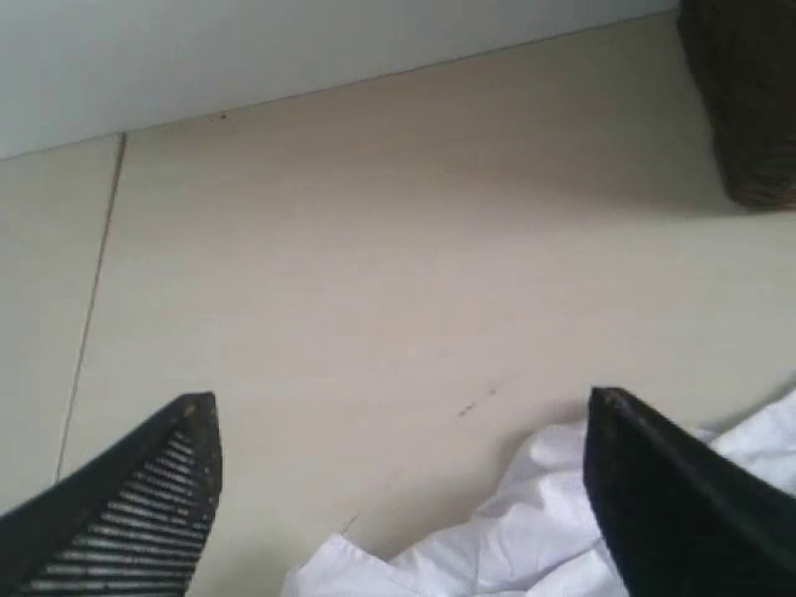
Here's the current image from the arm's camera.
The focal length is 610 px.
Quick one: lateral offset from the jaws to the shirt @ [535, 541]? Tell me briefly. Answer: Roughly 8.8 centimeters right for the shirt @ [535, 541].
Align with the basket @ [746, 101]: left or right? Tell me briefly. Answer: Right, that's it.
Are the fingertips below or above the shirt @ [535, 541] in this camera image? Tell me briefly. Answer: In the camera image, the fingertips are above the shirt @ [535, 541].
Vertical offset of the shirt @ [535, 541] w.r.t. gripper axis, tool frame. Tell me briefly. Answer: Roughly 23.0 centimeters down.
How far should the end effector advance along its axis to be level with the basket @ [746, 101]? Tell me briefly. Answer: Still 35.6 centimeters.
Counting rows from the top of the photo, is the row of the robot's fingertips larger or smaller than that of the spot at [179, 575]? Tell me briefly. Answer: The row number is smaller for the robot's fingertips.
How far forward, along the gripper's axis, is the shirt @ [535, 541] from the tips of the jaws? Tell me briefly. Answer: About 21.0 centimeters.
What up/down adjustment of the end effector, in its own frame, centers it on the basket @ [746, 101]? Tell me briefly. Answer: Move 3.0 centimeters up.
